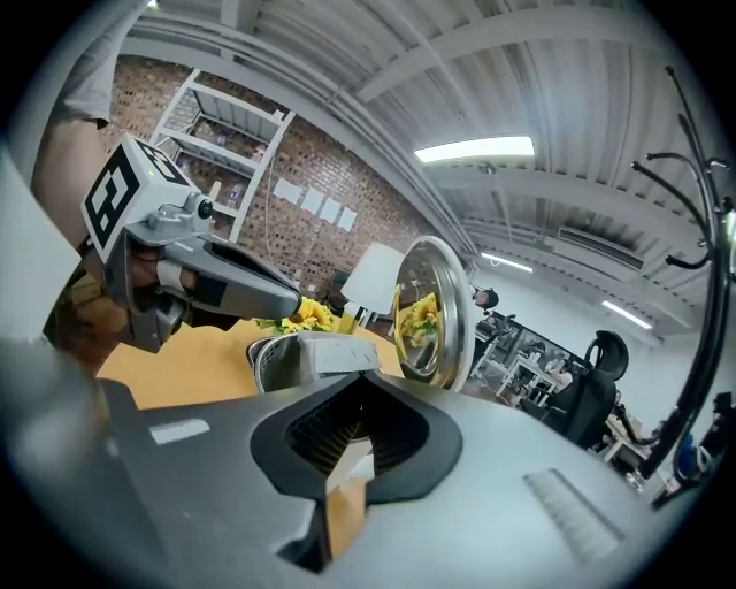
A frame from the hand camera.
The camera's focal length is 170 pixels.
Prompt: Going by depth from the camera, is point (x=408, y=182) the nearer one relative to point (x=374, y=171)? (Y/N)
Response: N

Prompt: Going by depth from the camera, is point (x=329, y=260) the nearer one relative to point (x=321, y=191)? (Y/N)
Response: N

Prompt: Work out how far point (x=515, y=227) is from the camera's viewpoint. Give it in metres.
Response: 2.55

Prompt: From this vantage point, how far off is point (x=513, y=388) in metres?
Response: 2.72

